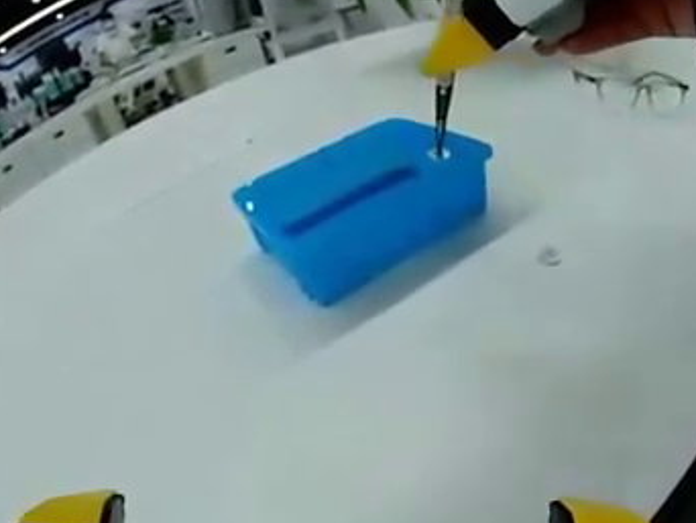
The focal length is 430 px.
How far apart are the white table @ (174, 436) and the tweezers @ (444, 98) in real space, point to point?
0.255 m

Who is nearer to the camera, the tweezers @ (444, 98) or the spot at pixel (338, 102)?
the tweezers @ (444, 98)

how far past the spot at pixel (235, 448) is the spot at pixel (452, 226), depth-wise
0.102 m

